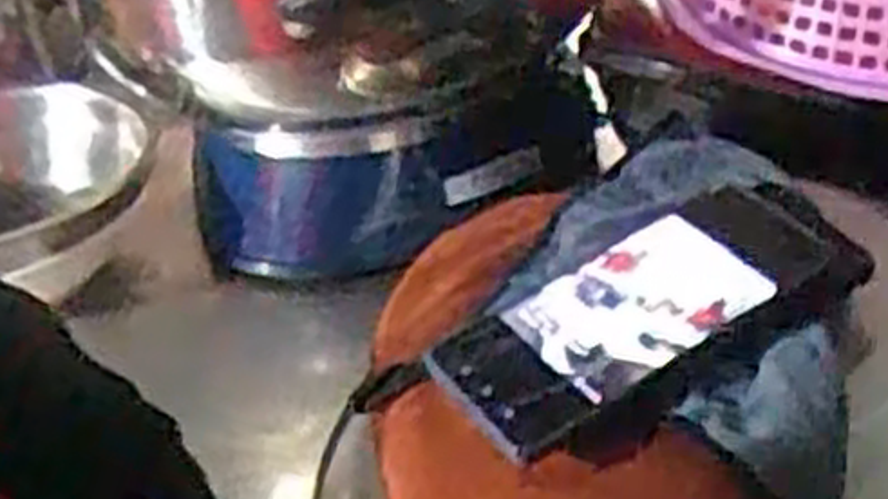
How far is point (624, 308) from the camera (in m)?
0.607
